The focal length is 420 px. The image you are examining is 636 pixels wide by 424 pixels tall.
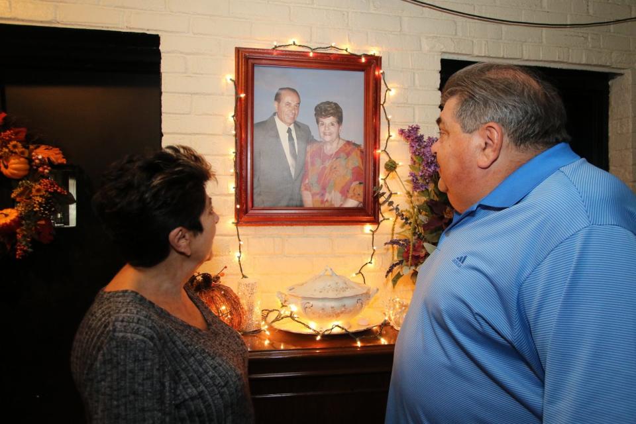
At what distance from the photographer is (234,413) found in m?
1.09

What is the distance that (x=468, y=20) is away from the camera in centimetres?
208

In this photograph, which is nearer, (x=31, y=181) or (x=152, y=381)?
(x=152, y=381)

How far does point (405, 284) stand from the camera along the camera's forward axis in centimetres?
208

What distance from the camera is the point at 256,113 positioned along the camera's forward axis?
6.17 feet

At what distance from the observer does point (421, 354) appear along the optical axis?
105 centimetres

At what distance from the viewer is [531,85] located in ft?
3.31

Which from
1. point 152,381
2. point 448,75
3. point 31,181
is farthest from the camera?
point 448,75

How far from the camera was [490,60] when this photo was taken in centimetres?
214

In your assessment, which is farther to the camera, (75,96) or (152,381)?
(75,96)

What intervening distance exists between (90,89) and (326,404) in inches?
69.5

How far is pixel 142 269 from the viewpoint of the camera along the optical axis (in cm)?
109

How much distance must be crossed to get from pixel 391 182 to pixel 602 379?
4.56 ft

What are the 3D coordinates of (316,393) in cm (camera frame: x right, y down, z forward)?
(-1, 69, 158)

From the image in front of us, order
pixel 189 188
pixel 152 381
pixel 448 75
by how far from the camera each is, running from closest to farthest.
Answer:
pixel 152 381, pixel 189 188, pixel 448 75

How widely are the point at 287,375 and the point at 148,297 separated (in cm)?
68

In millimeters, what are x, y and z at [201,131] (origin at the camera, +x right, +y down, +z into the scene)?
(-517, -358, 1854)

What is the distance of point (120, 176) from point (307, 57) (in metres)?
1.16

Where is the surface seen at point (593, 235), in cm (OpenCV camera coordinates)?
(51, 4, 77)

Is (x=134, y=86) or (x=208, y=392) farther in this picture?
(x=134, y=86)

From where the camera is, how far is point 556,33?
2176 mm

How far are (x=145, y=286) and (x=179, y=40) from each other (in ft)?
3.98

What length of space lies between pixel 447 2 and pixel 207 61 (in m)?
1.20
